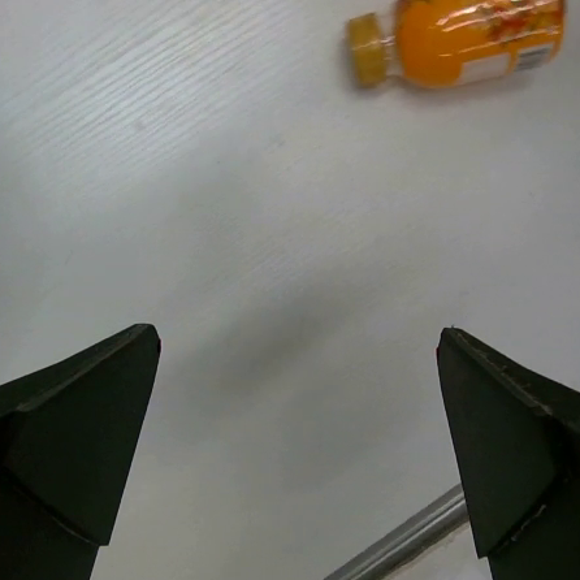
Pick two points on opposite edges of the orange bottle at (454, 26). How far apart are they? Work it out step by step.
Physical span ≈ 11.6 cm
Opposite edges: (350, 47), (565, 4)
Span in pixels = √((565 − 350)² + (47 − 4)²) = 219 px
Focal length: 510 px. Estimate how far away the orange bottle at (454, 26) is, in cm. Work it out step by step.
Depth = focal length × physical span ÷ span in pixels = 510 × 11.6 ÷ 219 = 27.0 cm
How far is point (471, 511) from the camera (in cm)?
12.0
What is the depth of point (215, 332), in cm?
34.7
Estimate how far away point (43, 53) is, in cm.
30.0
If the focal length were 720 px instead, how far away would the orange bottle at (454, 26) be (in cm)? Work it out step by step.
Depth = focal length × physical span ÷ span in pixels = 720 × 11.6 ÷ 219 = 38.1 cm
